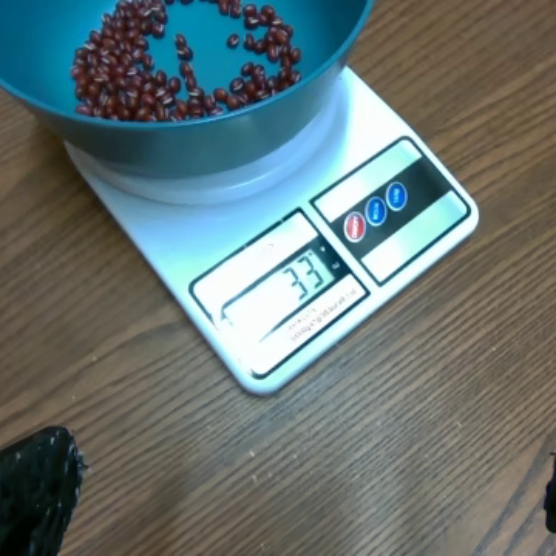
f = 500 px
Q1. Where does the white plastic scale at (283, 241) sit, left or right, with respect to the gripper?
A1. left

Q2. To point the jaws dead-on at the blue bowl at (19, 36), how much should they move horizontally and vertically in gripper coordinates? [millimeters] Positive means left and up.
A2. (+132, +72)

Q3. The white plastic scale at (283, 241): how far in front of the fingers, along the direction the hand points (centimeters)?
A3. 15.5

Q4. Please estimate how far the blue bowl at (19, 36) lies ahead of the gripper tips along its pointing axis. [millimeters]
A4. 168

